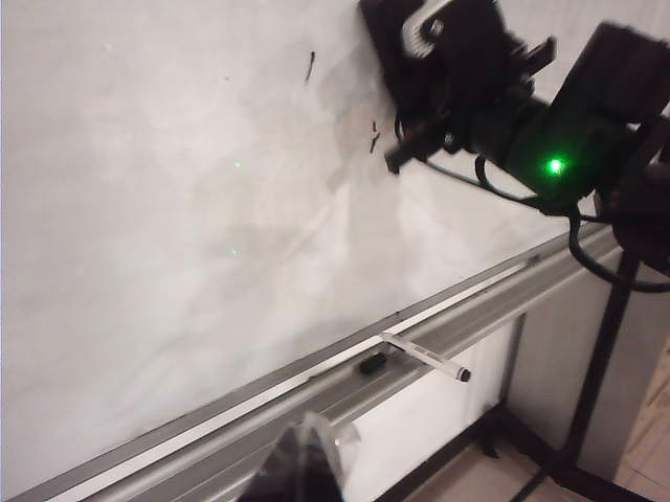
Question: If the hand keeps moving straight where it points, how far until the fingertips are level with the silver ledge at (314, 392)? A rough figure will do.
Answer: about 32 cm

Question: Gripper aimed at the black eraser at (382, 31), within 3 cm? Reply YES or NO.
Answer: NO

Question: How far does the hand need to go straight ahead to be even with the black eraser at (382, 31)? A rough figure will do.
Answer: about 37 cm

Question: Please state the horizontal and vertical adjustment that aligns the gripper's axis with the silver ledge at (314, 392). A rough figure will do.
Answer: 3 cm left; 31 cm down

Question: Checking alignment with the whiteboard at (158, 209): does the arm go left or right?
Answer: left

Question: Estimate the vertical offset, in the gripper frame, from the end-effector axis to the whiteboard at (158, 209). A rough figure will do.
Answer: 6 cm down

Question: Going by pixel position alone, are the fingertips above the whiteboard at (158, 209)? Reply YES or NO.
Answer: NO

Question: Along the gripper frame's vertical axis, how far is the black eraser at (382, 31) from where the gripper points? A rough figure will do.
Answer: 5 cm up

